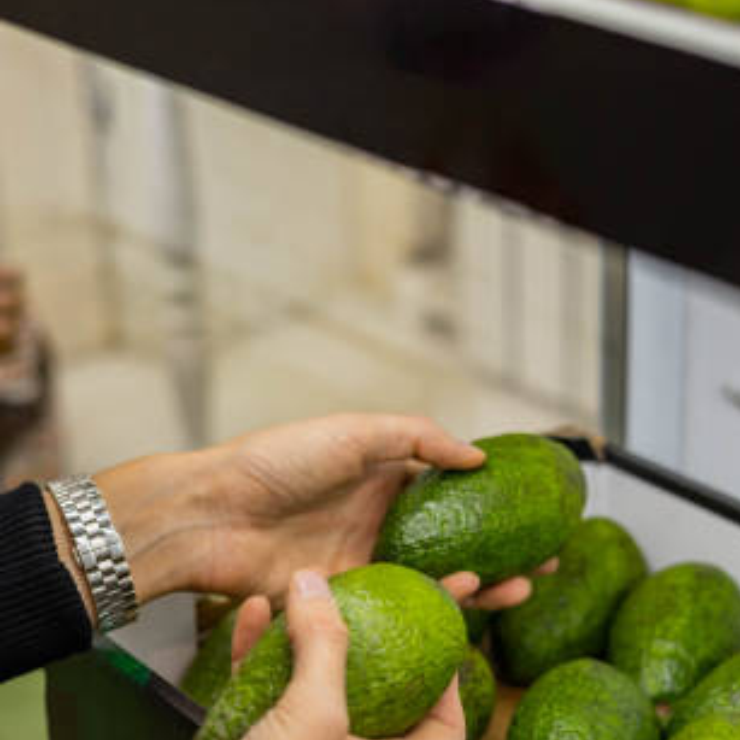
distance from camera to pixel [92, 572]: 105.0 centimetres
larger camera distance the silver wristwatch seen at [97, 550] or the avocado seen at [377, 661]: the silver wristwatch
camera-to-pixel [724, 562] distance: 111.6 centimetres
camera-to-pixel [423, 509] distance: 102.7 centimetres
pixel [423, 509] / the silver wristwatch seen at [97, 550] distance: 13.4 centimetres
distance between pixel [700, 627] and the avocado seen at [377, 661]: 21.1 centimetres
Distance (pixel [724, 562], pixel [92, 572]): 26.6 centimetres
